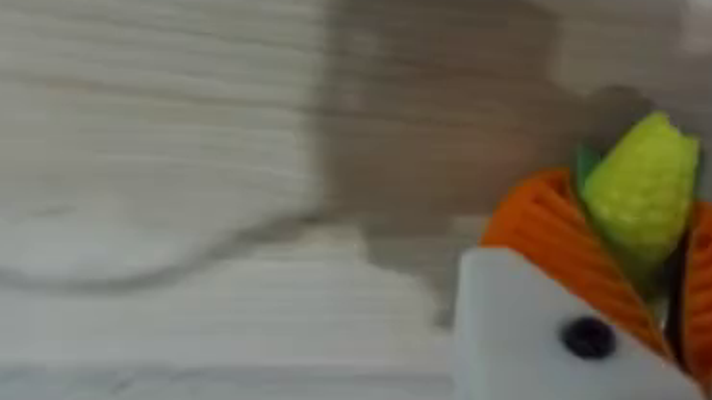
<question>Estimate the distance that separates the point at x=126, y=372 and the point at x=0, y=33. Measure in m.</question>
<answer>approx. 0.118 m</answer>
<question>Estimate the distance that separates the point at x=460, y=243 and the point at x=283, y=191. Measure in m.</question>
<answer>approx. 0.054 m</answer>
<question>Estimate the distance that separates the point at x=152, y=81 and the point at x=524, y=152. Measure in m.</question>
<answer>approx. 0.096 m</answer>
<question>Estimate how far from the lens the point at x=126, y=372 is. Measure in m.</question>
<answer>approx. 0.240 m</answer>
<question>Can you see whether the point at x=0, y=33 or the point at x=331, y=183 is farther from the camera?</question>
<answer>the point at x=331, y=183</answer>
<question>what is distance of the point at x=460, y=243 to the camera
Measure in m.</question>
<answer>approx. 0.207 m</answer>
